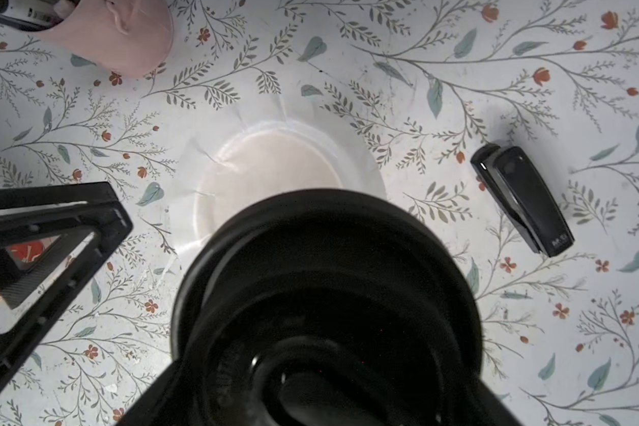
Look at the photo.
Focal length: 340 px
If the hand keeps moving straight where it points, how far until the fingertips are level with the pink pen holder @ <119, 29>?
25.6 cm.
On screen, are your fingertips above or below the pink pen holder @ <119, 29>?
Below.
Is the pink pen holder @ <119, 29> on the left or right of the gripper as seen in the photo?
Left.
